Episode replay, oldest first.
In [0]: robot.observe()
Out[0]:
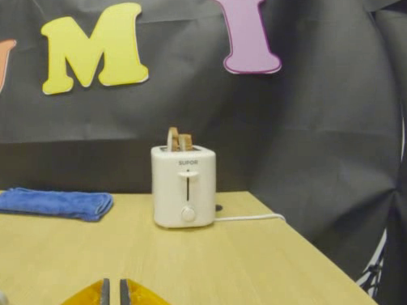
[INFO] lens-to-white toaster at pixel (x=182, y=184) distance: 45.3 cm.
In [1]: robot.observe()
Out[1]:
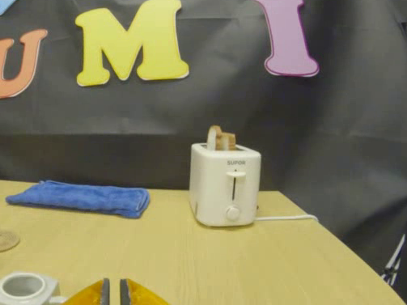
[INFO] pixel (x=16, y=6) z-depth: 66.6 cm.
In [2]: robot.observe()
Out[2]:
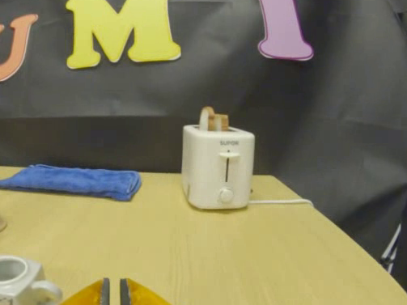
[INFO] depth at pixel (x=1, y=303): 12.0 cm.
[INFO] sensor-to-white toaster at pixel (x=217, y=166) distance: 45.7 cm.
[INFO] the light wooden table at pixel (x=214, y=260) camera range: 30.7 cm.
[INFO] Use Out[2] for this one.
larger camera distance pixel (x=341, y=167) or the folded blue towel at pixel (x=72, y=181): Pixel (x=341, y=167).
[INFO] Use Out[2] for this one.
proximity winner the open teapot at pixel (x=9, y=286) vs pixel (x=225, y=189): The open teapot at pixel (x=9, y=286).
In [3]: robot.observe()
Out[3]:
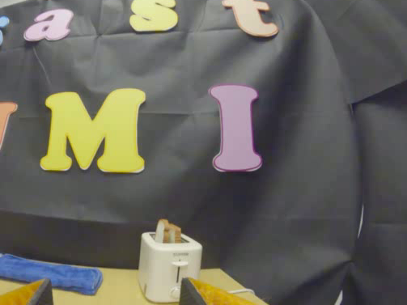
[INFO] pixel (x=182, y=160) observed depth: 73.3 cm.
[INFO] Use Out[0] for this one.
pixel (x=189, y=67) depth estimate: 62.6 cm.
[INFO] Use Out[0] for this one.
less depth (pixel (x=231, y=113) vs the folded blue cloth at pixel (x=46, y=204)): The folded blue cloth at pixel (x=46, y=204).
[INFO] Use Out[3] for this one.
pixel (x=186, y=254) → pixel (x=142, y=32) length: 84.0 cm.
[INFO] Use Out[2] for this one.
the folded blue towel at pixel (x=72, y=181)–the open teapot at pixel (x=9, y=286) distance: 41.8 cm.
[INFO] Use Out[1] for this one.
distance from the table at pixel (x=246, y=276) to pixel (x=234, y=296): 5.0 cm.
